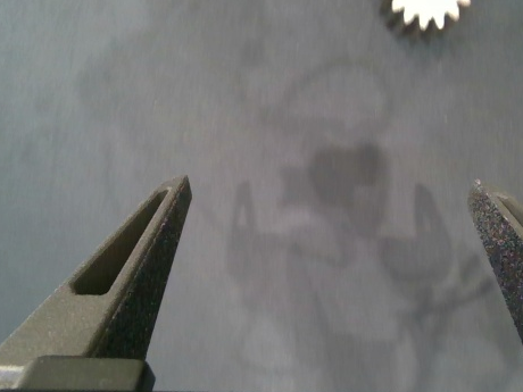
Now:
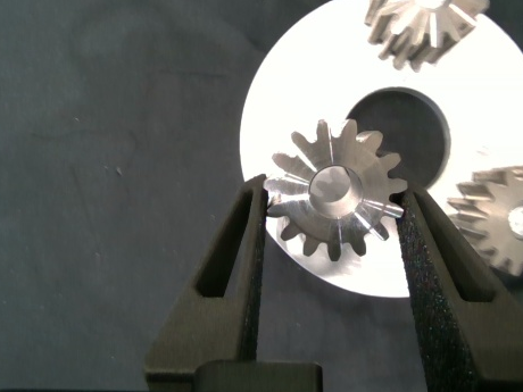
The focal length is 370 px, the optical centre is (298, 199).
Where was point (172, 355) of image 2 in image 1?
on the gripper
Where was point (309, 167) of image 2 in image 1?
out of view
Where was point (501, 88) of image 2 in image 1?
out of view
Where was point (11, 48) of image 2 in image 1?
out of view
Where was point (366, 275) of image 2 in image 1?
out of view
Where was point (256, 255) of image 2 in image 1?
on the gripper
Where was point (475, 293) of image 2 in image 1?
on the gripper
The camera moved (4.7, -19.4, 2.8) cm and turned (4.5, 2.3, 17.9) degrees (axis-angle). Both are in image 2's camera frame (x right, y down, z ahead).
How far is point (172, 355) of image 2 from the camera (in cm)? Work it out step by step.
Match in image 1: it moves with the camera, so can't triangulate
Estimated depth ≈ 6.6 cm
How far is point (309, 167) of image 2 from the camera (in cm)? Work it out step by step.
Match in image 1: out of view, so can't triangulate
Estimated depth ≈ 10.5 cm
